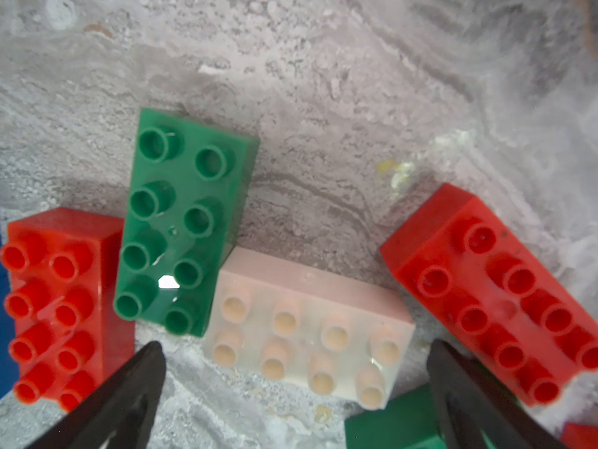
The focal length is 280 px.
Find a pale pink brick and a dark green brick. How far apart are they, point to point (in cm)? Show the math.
Pale pink brick: pixel (308, 325), depth: about 8.9 cm
Dark green brick: pixel (188, 220), depth: about 8.1 cm
Gap across the image: about 4.7 cm
Depth gap = 8.9 - 8.1 = 0.8 cm
Straight-line distance = sqrt(gap across the image^2 + depth gap^2) = sqrt(4.7^2 + 0.8^2) = 4.8 cm
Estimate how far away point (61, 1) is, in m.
0.092
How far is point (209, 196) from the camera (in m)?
0.082
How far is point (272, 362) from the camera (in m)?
0.092
